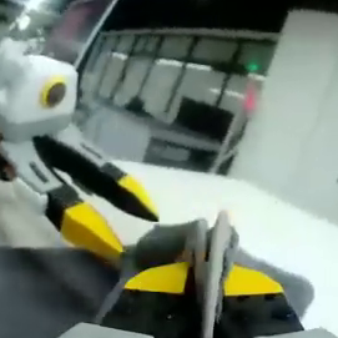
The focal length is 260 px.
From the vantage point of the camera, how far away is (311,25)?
224.0 cm

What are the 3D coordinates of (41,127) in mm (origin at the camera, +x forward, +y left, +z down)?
(214, 114, -34)

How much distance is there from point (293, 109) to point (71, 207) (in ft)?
8.60

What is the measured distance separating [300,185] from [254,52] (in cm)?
210.4

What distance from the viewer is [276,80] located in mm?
2500

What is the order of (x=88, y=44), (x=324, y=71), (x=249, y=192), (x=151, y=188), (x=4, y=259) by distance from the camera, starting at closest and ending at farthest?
(x=4, y=259)
(x=88, y=44)
(x=151, y=188)
(x=249, y=192)
(x=324, y=71)

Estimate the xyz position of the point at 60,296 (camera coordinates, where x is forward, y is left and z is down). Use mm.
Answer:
(180, 87, 101)

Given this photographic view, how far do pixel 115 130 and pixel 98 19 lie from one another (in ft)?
6.63

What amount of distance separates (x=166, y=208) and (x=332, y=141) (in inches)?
94.21

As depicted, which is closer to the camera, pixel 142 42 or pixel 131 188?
pixel 131 188

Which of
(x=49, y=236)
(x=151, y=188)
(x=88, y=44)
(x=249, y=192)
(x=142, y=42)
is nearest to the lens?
(x=49, y=236)

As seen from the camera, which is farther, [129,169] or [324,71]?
[324,71]

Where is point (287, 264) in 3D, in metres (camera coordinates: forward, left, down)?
(0.405, -0.199, 0.169)

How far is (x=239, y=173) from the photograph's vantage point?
271.3cm

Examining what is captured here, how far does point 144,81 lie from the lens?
16.422 feet

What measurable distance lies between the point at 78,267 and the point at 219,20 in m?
4.45

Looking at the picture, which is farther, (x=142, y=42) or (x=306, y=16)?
(x=142, y=42)

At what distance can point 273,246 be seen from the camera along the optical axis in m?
0.47

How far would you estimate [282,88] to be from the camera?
245.0 cm

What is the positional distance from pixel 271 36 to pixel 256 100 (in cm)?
135.4

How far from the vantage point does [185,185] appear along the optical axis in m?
0.70

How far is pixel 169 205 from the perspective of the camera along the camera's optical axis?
0.51 metres

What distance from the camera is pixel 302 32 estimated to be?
2.31m
